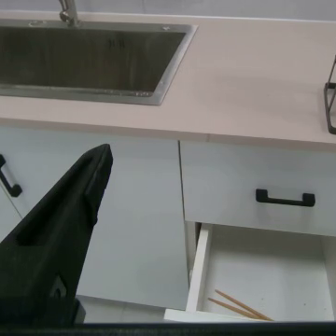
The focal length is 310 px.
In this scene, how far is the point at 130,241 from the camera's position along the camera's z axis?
2.252 feet

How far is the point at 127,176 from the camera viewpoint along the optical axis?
55.3 cm

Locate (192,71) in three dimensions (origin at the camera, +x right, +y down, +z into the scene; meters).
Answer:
(0.051, -0.190, 0.606)

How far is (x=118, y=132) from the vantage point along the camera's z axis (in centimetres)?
47.4

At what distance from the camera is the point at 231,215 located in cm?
56.8

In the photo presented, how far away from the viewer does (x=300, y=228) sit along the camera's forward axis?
557 millimetres

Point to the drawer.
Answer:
(282, 280)

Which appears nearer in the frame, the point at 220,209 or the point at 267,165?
the point at 267,165

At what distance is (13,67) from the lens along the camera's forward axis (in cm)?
96.5

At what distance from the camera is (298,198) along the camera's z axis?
506mm

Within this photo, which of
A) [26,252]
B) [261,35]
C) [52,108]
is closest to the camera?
[26,252]

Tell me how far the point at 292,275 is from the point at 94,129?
1.761 ft

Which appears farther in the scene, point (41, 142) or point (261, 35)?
point (261, 35)

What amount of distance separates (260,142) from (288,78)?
216 millimetres

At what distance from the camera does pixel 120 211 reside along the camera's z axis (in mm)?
625

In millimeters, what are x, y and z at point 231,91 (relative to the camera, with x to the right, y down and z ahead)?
(113, -136, 534)

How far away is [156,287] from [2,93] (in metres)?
0.561

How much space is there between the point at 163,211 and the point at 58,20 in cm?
65.8
